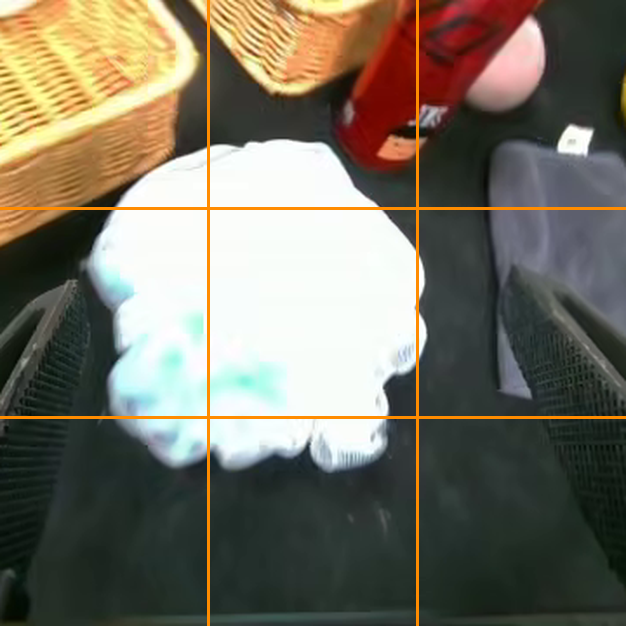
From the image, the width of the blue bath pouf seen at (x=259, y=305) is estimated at 4.8 inches.
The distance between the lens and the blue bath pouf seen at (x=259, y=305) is 7.8 inches.
